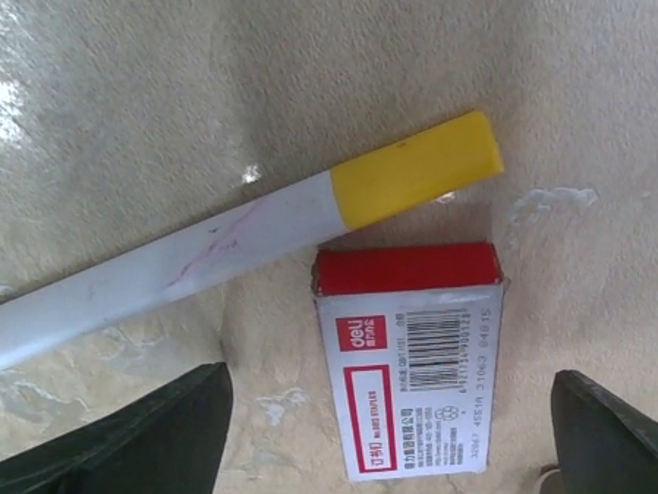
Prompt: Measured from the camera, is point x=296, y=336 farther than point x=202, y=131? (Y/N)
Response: Y.

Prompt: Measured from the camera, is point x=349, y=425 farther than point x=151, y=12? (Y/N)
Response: Y.

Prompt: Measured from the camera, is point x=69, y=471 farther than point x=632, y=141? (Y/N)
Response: N.

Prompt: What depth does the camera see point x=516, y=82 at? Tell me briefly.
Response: 11.0 cm, roughly.

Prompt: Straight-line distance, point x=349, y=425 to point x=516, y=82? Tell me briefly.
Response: It comes to 8.7 cm.

